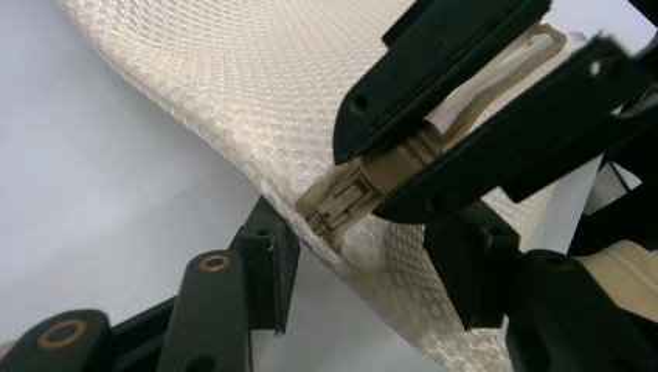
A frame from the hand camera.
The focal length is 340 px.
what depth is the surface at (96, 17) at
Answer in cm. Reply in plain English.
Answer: In camera coordinates, the surface at (96, 17) has a depth of 9.8 cm.
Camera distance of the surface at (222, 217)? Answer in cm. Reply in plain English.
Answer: Along the camera's viewing axis, the surface at (222, 217) is 11.8 cm out.
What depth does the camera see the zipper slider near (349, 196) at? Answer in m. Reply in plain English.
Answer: In camera coordinates, the zipper slider near (349, 196) has a depth of 0.071 m.
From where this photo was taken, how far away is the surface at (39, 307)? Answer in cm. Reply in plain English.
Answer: The estimated depth of the surface at (39, 307) from the camera is 8.9 cm.
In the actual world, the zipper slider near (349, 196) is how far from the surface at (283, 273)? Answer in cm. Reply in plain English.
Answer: Going straight from the zipper slider near (349, 196) to the surface at (283, 273) covers 2.3 cm.
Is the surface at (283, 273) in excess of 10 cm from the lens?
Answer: No.
